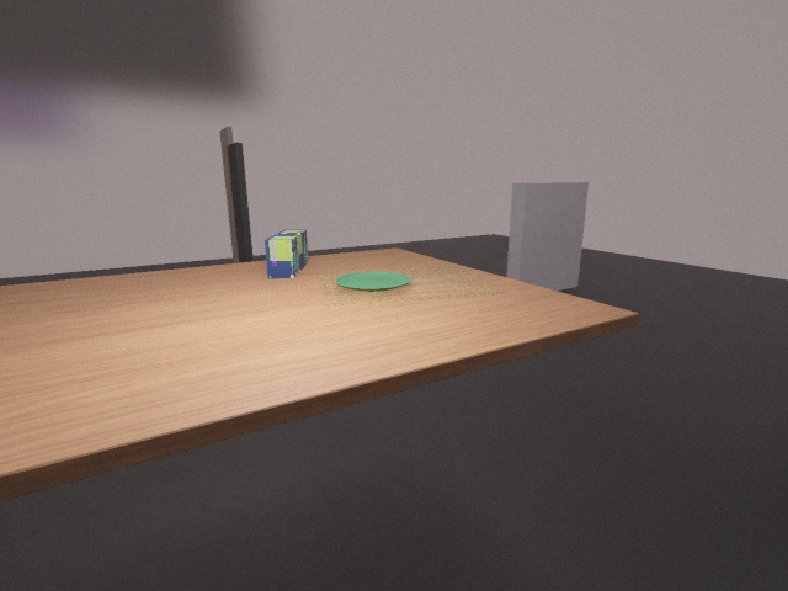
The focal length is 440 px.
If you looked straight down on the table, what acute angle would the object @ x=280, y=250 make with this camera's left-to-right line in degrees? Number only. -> 89
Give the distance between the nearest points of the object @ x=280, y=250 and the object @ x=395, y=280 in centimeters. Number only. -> 14.8
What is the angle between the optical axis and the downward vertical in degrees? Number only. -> 75
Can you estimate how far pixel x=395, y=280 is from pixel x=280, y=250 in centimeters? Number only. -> 34.3
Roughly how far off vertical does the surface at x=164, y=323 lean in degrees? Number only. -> 90
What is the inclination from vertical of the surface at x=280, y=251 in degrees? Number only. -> 0
